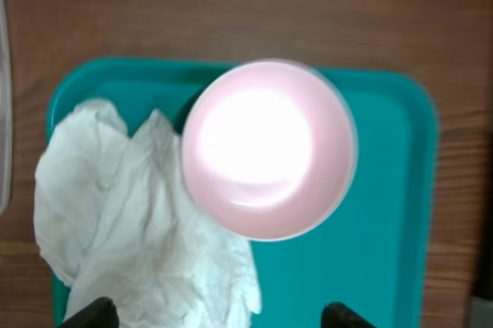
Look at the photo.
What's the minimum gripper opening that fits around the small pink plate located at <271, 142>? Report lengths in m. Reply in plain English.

The estimated width of the small pink plate located at <271, 142> is 0.118m.

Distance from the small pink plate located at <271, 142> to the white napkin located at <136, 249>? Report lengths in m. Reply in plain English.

The vector from the white napkin located at <136, 249> to the small pink plate located at <271, 142> has a length of 0.131m.

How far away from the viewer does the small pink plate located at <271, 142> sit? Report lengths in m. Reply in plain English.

The camera sees the small pink plate located at <271, 142> at a depth of 0.272m.

